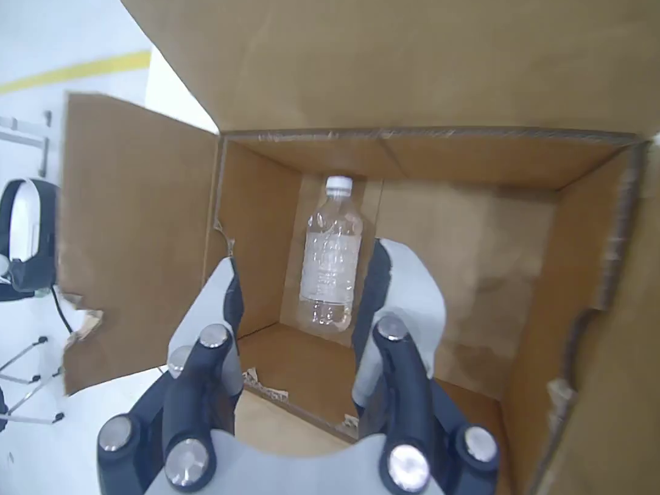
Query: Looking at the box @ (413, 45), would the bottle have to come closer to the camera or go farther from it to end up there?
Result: Closer.
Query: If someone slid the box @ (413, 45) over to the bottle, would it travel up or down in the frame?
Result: Down.
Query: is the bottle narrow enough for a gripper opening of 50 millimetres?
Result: No.
